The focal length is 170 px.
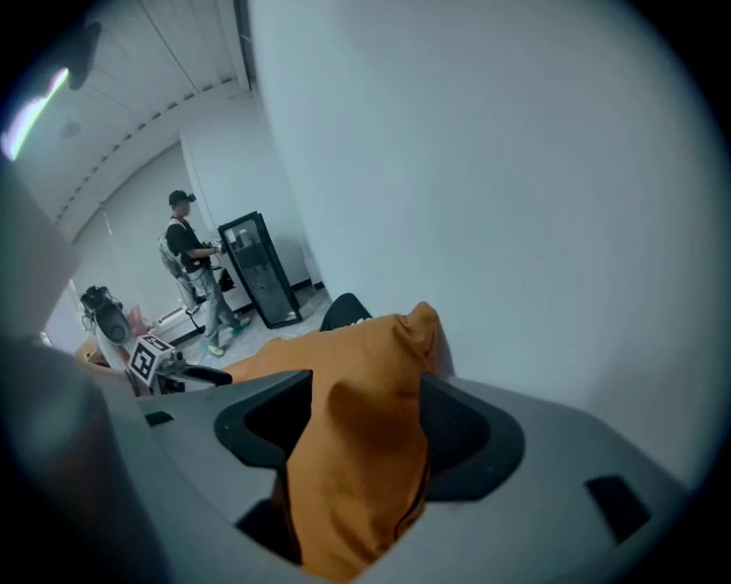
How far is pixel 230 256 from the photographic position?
1.245m

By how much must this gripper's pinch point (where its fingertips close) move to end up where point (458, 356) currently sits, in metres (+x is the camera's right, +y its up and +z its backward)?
(0.096, -0.012, -0.042)

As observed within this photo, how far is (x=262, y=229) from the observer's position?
119.4cm

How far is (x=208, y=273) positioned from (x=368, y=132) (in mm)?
2039

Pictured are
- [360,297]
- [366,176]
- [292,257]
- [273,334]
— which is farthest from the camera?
[292,257]

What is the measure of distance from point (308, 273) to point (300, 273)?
219mm

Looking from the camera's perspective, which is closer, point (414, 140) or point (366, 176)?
point (414, 140)

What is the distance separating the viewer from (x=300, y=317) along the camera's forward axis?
1.596 m

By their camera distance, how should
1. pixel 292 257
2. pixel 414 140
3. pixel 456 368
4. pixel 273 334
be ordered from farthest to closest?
pixel 292 257 → pixel 273 334 → pixel 456 368 → pixel 414 140

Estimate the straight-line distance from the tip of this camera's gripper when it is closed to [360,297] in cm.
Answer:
29.6

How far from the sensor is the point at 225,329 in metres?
1.827

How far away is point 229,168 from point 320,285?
1.835m

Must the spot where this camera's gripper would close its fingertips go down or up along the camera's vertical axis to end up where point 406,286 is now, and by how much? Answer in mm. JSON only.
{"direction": "up", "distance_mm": 56}

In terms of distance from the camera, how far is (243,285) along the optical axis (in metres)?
1.367

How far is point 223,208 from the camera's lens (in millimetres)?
1577

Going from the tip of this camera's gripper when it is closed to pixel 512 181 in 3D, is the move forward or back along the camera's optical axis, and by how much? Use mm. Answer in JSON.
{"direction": "back", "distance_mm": 45}

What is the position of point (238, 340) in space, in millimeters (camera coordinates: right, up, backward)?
(-1365, -549, -1554)

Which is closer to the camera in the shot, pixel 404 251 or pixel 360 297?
pixel 404 251

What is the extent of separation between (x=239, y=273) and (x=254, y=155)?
4.685ft

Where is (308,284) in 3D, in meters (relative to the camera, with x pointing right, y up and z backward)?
(-0.788, 0.063, -2.306)

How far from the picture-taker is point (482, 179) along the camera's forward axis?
0.075 metres

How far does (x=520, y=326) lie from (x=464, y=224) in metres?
0.074

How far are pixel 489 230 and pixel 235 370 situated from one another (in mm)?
634

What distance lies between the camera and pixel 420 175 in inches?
4.54

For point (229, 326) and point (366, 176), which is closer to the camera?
point (366, 176)

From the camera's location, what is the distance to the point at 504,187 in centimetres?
6.6

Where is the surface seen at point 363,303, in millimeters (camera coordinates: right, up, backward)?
(-6, -34, -395)
